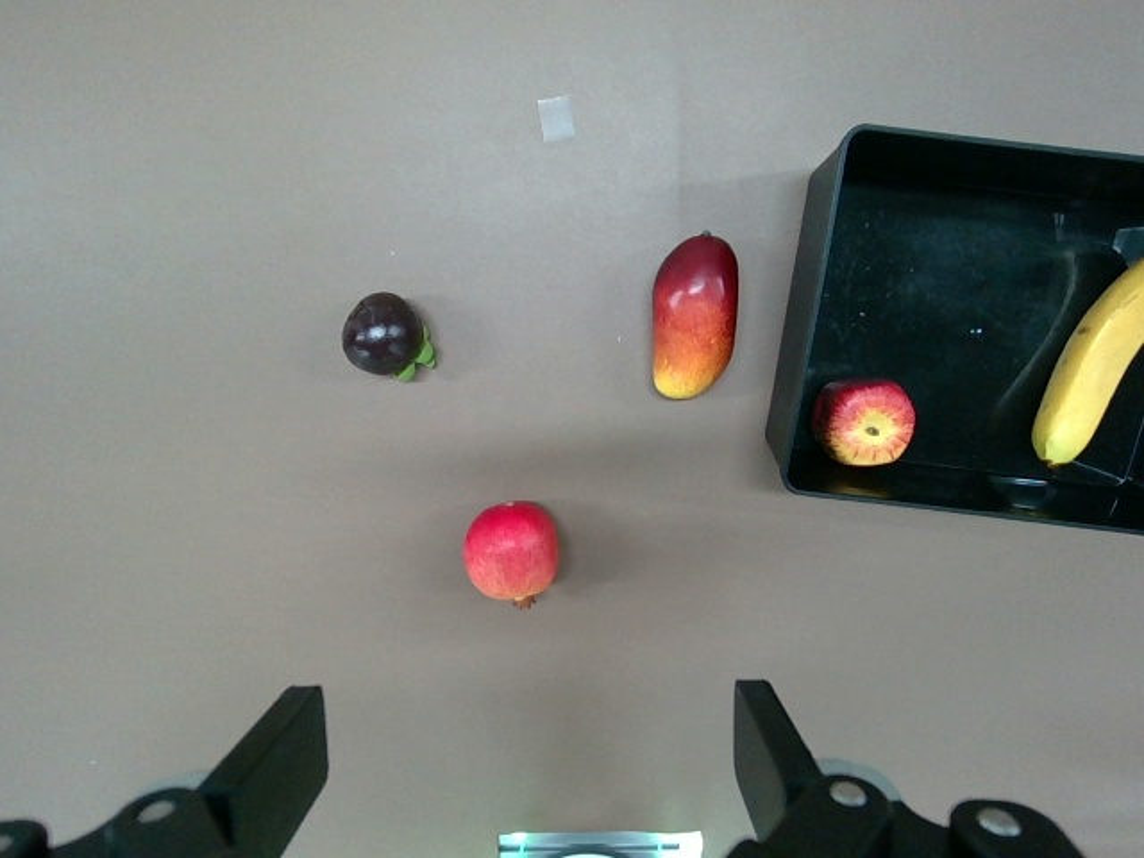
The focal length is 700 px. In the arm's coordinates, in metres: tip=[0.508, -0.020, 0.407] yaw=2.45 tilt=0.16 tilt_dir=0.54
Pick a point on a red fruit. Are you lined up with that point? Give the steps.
Red fruit: at (512, 553)
Where the gripper would land: (590, 395)
Error right in the picture ~ -0.061 m
Error up in the picture ~ -0.110 m
Picture right, in the arm's axes = (cos(yaw), sin(yaw)) = (cos(2.45), sin(2.45)) = (-0.770, 0.638)
Picture up, in the arm's axes = (-sin(yaw), cos(yaw)) = (-0.638, -0.770)
Move = error right * picture right + error up * picture up = -0.061 * (-0.770, 0.638) + (-0.110) * (-0.638, -0.770) = (0.117, 0.046) m
Goal = tip + move = (0.508, -0.020) + (0.117, 0.046) = (0.625, 0.026) m
Distance to move = sqrt(0.117**2 + 0.046**2) = 0.126 m
Lined up (within 0.02 m)? 0.126 >= 0.02, so no
